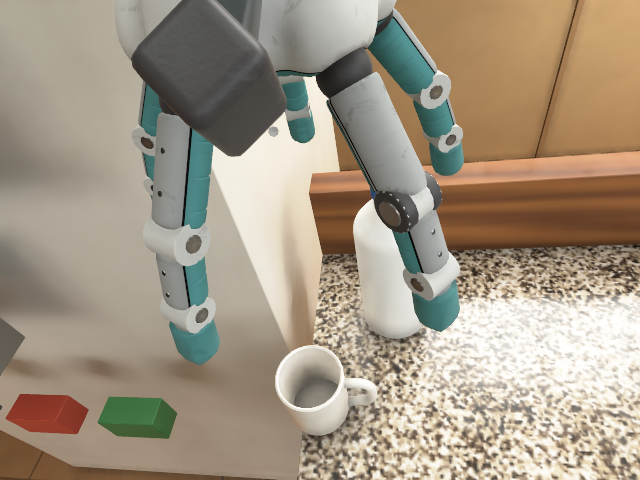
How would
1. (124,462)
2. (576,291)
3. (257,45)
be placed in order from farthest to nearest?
(124,462)
(576,291)
(257,45)

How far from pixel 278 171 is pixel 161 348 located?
361 millimetres

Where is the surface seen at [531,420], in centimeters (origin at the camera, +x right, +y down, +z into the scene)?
(24.9, 21.2, 47.9)

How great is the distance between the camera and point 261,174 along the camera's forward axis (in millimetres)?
551

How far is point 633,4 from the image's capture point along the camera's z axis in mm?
1628

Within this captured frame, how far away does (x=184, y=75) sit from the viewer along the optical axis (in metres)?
0.065

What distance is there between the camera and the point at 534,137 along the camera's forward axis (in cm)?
209.2

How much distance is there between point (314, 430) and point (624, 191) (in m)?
0.518

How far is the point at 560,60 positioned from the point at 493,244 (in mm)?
1612

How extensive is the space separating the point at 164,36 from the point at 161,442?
126.1 centimetres

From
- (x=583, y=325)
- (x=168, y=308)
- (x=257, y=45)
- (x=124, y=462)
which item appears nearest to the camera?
(x=257, y=45)

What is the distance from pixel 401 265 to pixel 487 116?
73.03 inches

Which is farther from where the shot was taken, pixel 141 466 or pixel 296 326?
pixel 141 466

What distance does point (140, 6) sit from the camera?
126 mm

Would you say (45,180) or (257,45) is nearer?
(257,45)

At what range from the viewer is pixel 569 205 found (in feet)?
1.907

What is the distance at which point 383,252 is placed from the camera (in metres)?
0.446

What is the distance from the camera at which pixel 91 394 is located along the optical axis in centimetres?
88.7

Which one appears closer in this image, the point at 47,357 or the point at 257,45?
the point at 257,45

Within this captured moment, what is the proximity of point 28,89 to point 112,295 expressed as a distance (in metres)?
0.316

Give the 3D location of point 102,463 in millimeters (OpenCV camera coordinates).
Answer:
(-720, 739, 1349)

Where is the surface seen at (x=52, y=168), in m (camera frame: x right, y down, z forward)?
(-0.274, -0.073, 0.418)

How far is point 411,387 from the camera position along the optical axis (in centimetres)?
52.7
